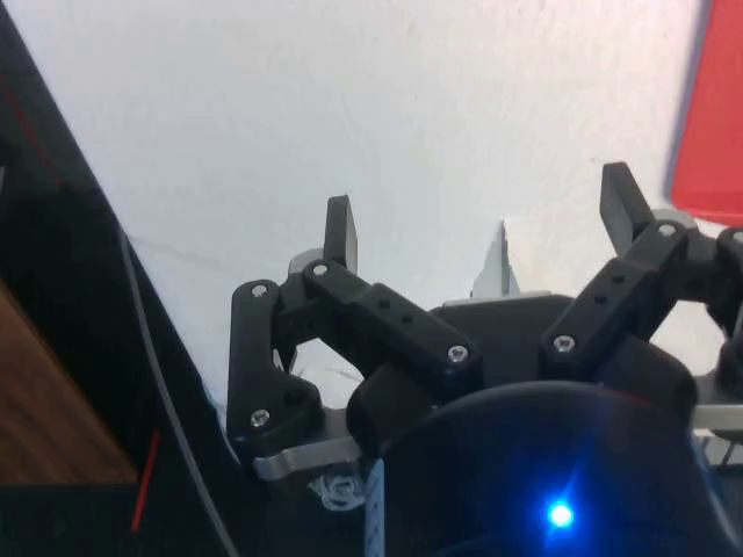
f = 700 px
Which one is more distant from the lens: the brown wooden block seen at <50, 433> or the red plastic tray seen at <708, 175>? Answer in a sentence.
Looking at the brown wooden block seen at <50, 433> and the red plastic tray seen at <708, 175>, the one further back is the brown wooden block.
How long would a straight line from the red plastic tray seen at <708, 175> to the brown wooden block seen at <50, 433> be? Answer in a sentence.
A straight line from the red plastic tray seen at <708, 175> to the brown wooden block seen at <50, 433> would be 110.8 centimetres long.
